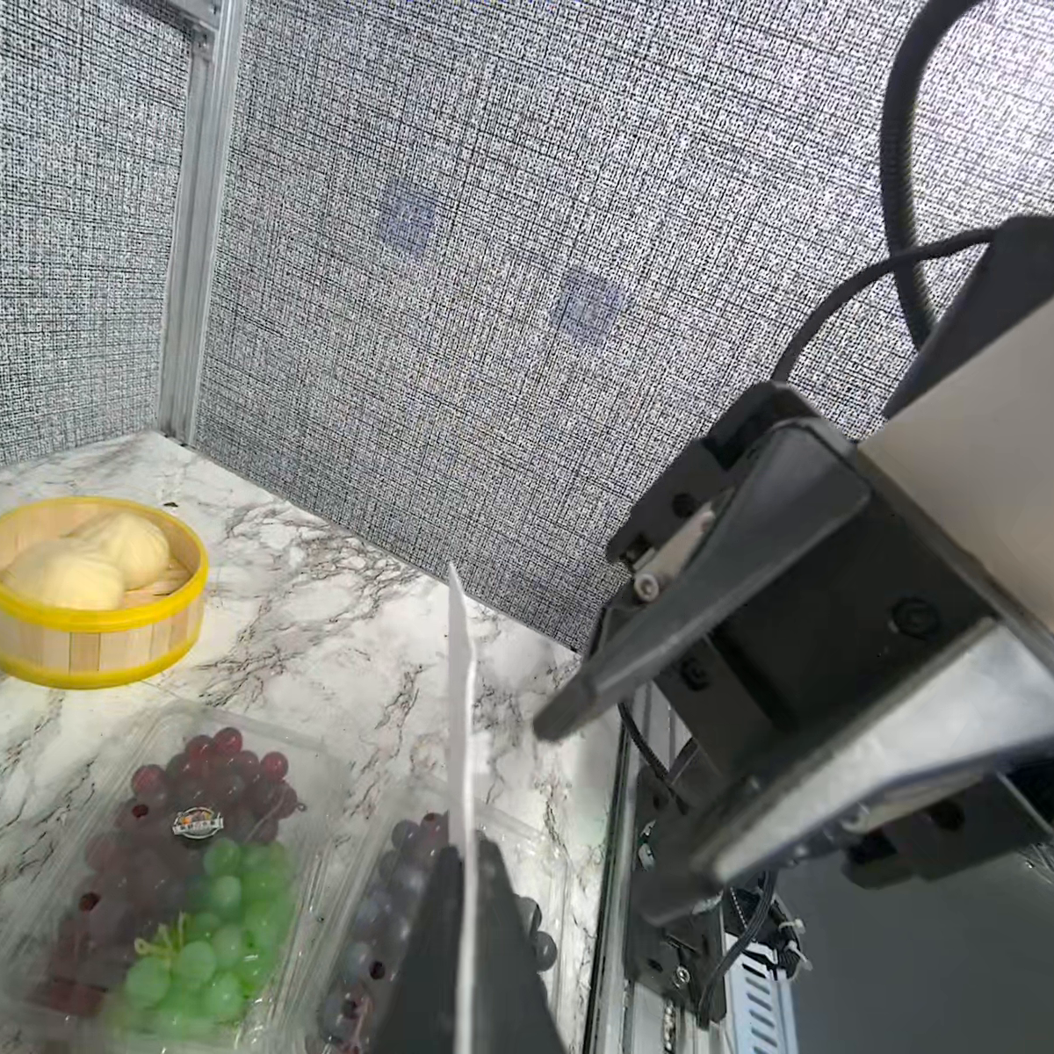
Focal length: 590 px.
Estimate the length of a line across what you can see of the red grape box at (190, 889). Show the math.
True span ≈ 15.6 cm
Edges: (56, 853), (315, 924)
Apparent span = √((315 - 56)² + (924 - 853)²) = 269 px
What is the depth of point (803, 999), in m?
0.43
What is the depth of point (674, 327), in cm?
62.4
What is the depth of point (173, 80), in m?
0.64
